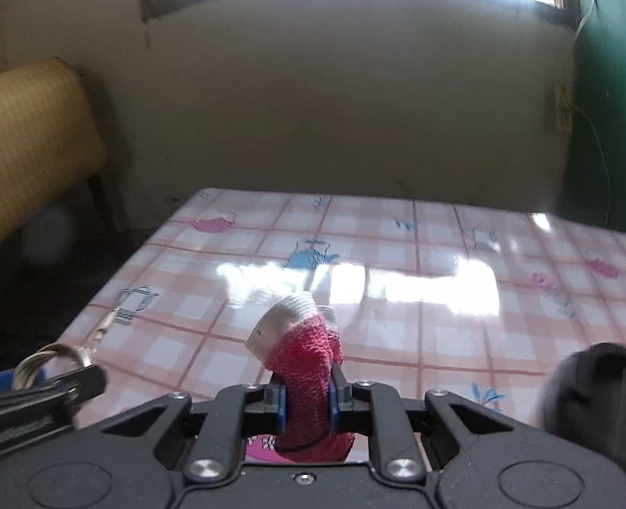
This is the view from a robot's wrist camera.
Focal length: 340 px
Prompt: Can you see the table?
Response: Yes.

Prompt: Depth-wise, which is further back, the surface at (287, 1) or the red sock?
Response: The surface at (287, 1).

